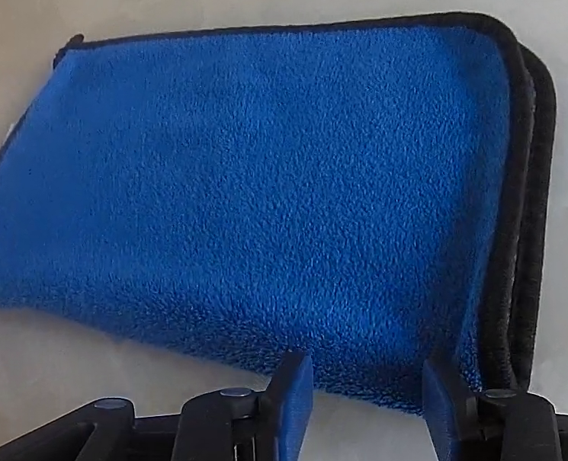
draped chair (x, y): not in view
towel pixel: (242, 184)
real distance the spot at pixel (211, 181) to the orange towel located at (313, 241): can't see any orange towel
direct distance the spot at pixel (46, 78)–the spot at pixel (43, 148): 0.102 meters
